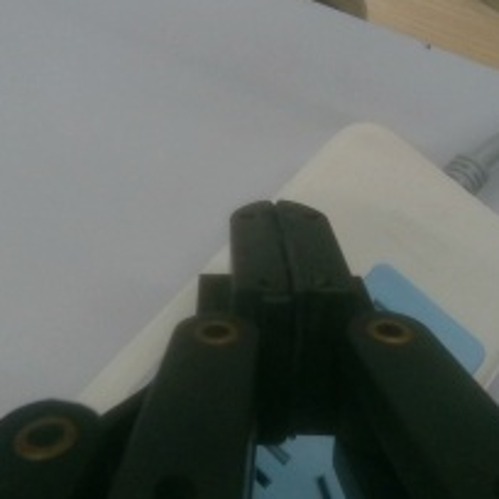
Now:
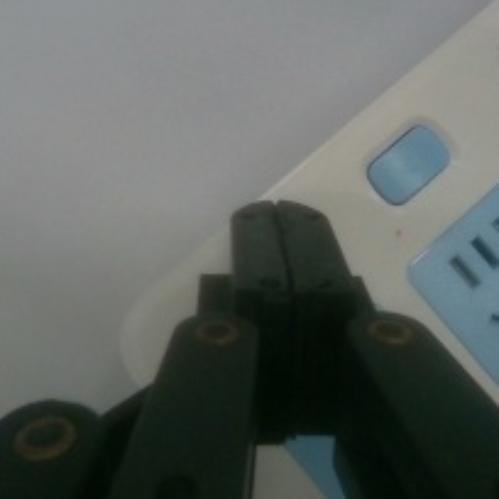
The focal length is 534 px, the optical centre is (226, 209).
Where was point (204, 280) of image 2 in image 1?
on the gripper
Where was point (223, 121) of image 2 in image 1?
[31, 350]
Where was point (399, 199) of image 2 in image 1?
hidden
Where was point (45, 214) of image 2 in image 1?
out of view
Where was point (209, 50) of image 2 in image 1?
[17, 282]
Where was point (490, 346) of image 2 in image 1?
out of view
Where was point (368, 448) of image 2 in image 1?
on the gripper
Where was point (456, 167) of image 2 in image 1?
hidden
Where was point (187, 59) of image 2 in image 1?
out of view
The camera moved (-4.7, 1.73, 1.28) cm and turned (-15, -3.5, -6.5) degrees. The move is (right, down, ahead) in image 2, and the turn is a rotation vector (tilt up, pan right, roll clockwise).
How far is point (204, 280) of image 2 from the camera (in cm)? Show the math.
Match in image 1: it moves with the camera, so can't triangulate
Estimated depth ≈ 9.6 cm
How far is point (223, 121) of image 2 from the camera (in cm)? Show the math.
Match in image 1: (31, 350)
Lens distortion: small
Corrected for the turn = (31, 350) rotated by (15, 3.5, 6.5) degrees = (66, 186)
Disparity in x = 66 − 223 = -157 px
Pixels from centre = 66 − 226 = -160 px
Depth = (focal length × move right − pixels from centre × move ahead) / disparity = (534 × (-4.7) − (-160) × 1.28) / (-157) = (-2509.8 − (-204.8)) / (-157) = -2305 / (-157) = 14.7 cm
